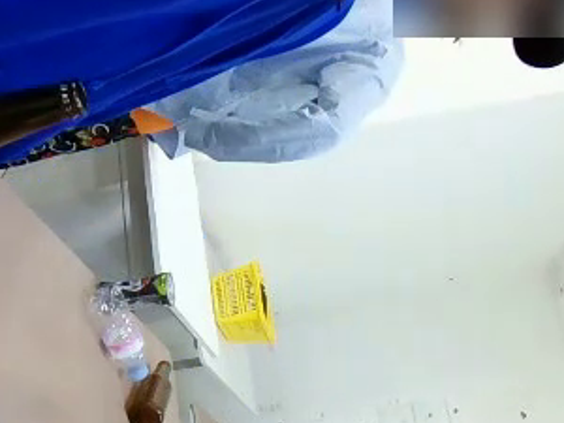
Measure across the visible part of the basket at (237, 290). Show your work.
Physical span ≈ 27.4 cm
Opposite edges: (232, 271), (250, 342)
Span in the image = √((250 − 232)² + (342 − 271)²) = 73 px
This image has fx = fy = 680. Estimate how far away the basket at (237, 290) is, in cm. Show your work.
Depth = focal length × physical span ÷ span in the image = 680 × 27.4 ÷ 73 = 255.2 cm
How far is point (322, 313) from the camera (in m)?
4.066
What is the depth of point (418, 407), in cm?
372.6
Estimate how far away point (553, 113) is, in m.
2.249
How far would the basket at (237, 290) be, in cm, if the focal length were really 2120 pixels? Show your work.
Depth = focal length × physical span ÷ span in the image = 2120 × 27.4 ÷ 73 = 795.7 cm
